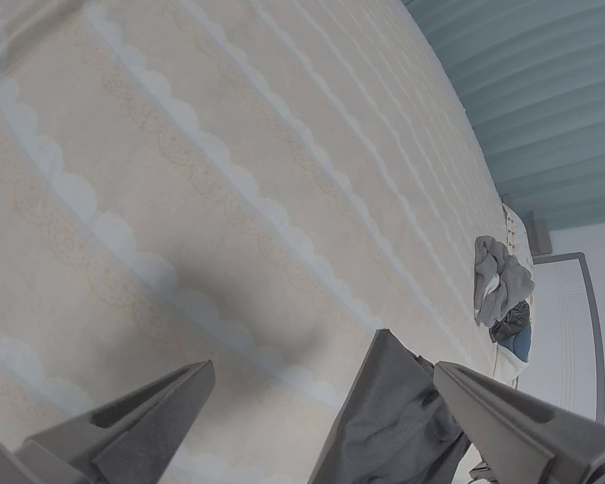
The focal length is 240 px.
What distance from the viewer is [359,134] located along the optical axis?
24.5cm

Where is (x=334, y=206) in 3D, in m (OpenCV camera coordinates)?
(0.027, -0.030, 0.202)

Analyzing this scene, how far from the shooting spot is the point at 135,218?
0.111 m

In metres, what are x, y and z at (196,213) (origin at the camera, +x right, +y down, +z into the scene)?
(-0.060, -0.016, 0.132)

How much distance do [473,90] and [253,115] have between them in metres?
1.454

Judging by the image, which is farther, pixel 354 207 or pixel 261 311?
pixel 354 207

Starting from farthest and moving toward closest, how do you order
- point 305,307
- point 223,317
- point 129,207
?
point 305,307, point 223,317, point 129,207

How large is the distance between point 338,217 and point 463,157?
2.035 ft

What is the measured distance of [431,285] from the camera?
11.69 inches

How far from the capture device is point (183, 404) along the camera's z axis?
0.234 feet

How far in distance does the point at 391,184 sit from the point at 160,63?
0.822 feet

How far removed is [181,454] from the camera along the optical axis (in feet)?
0.317

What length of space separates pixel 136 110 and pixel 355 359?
238mm

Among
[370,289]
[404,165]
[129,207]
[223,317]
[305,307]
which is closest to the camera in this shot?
[129,207]

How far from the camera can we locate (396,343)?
212 millimetres

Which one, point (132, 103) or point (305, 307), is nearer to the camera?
point (132, 103)

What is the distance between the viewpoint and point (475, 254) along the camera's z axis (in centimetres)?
47.6

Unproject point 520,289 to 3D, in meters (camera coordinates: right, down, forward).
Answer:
(0.490, 0.104, 0.408)

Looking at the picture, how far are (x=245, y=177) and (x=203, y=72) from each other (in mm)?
84

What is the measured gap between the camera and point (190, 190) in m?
0.132

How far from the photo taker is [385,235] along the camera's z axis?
243 mm

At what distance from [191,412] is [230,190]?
120mm

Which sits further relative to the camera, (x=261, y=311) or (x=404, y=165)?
(x=404, y=165)
